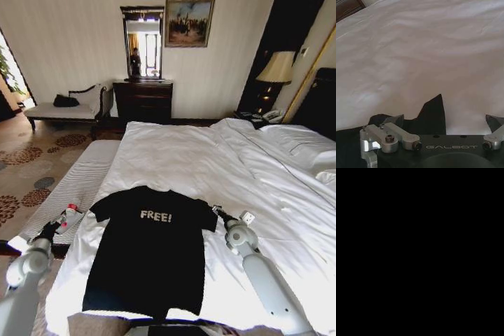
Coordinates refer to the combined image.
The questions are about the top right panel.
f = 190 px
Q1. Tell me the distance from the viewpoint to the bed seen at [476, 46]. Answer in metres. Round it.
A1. Approximately 0.35 metres.

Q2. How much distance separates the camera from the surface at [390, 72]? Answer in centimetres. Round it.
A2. The surface at [390, 72] sits about 43 centimetres away.

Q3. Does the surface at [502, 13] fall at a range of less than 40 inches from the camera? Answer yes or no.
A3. Yes.

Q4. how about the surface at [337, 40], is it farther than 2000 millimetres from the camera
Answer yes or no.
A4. No.

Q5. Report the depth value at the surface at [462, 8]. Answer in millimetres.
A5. Somewhere near 500 millimetres.

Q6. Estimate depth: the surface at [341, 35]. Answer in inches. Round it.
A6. Maybe 36 inches.

